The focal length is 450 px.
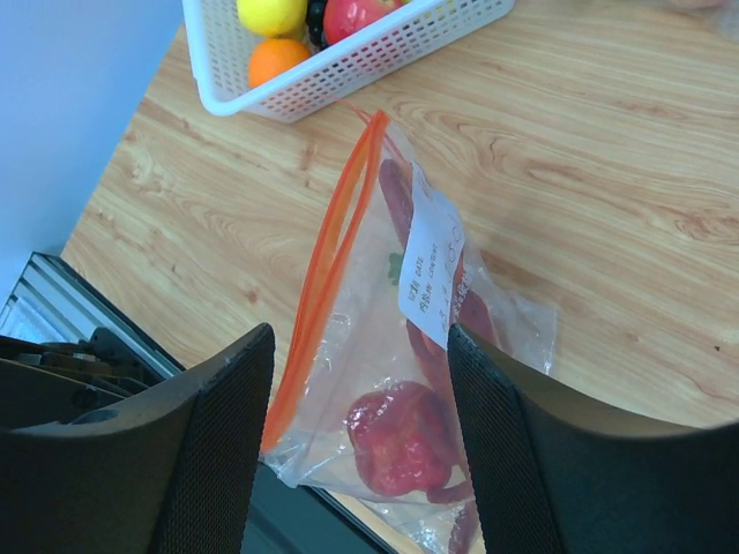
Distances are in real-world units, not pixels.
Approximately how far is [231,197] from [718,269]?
488 millimetres

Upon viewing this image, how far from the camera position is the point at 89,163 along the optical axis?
26.92 inches

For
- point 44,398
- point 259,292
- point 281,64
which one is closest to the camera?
point 44,398

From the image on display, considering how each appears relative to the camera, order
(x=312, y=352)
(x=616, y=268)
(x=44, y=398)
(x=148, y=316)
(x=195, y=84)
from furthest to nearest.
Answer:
1. (x=195, y=84)
2. (x=148, y=316)
3. (x=616, y=268)
4. (x=312, y=352)
5. (x=44, y=398)

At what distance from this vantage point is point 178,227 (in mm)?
570

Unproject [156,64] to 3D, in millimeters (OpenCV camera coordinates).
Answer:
(-326, -331, 693)

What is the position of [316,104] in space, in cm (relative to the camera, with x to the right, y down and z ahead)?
(-5.2, -18.8, 49.2)

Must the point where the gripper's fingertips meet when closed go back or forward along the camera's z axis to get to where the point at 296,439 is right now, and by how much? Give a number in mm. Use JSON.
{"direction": "forward", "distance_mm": 44}

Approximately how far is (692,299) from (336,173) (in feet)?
1.13

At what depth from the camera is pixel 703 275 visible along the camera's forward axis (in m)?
0.34

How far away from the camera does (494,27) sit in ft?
1.46

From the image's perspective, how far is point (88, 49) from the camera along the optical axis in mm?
616

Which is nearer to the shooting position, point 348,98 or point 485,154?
point 485,154

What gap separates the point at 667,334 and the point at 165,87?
673 mm

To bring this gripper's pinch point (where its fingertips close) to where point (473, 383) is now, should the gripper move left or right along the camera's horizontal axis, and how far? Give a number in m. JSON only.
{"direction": "right", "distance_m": 0.030}

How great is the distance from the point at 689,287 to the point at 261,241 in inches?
16.15

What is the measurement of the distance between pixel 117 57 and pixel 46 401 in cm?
67.1

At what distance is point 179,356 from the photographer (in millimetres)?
532

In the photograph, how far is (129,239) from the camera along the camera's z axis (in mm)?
604

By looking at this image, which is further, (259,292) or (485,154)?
(259,292)

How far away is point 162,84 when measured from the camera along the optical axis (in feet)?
2.09

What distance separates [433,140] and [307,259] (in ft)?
0.59

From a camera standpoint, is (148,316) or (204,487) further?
(148,316)

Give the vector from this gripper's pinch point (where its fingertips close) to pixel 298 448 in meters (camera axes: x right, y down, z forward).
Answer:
(-0.028, 0.056, 0.046)

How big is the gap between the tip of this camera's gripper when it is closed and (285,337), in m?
0.34

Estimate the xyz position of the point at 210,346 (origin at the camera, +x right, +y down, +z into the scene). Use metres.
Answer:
(-0.177, 0.083, 0.515)

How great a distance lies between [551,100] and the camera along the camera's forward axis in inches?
16.14
